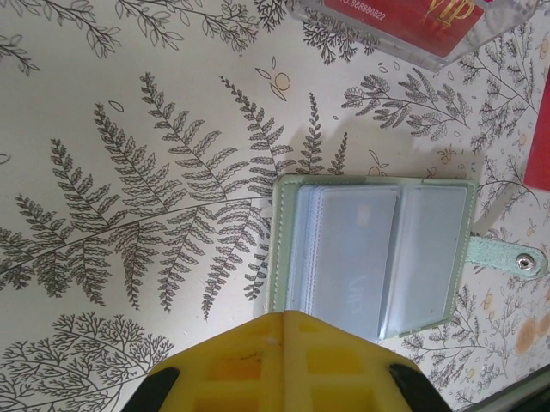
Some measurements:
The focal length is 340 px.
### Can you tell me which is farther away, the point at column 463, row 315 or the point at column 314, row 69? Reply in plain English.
Looks like the point at column 463, row 315.

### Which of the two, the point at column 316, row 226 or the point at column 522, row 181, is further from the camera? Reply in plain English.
The more distant is the point at column 522, row 181.

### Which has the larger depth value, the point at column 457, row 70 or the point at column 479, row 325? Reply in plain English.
The point at column 479, row 325 sits farther back.

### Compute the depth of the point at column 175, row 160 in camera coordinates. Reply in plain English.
12.9 centimeters, roughly.

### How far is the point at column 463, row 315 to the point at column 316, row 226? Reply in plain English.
I get 18.7 centimeters.

